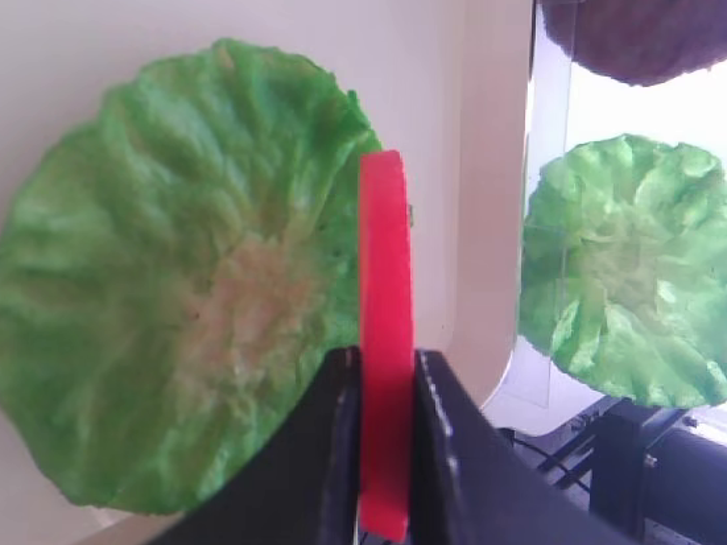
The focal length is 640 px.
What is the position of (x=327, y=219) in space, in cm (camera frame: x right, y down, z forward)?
(-1.0, -1.5, 18.6)

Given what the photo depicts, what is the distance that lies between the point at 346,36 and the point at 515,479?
0.527ft

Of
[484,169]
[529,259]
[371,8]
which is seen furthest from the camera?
[529,259]

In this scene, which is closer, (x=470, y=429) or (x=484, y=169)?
(x=470, y=429)

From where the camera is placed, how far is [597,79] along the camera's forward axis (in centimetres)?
31.7

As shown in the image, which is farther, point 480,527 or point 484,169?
point 484,169

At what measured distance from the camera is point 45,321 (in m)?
0.140

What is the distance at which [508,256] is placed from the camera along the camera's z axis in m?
0.255

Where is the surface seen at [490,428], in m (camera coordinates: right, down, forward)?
(0.017, 0.021, 0.090)

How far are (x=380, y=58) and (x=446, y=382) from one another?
0.143 meters

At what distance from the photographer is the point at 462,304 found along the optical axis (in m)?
0.274

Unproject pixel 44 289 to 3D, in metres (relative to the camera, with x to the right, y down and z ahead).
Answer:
(-0.066, 0.003, 0.137)

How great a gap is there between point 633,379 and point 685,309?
4.2 centimetres

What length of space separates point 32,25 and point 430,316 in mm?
177

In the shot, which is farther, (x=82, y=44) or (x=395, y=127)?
(x=395, y=127)

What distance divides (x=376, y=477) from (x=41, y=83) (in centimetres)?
11.5

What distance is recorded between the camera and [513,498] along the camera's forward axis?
73 mm

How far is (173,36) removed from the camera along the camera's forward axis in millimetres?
164

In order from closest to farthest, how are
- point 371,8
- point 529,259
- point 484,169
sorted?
point 371,8
point 484,169
point 529,259

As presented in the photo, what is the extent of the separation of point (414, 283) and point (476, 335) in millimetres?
39

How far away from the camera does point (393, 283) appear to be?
10.8 cm

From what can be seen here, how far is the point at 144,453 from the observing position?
162 millimetres

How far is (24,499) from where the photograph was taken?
6.72 inches
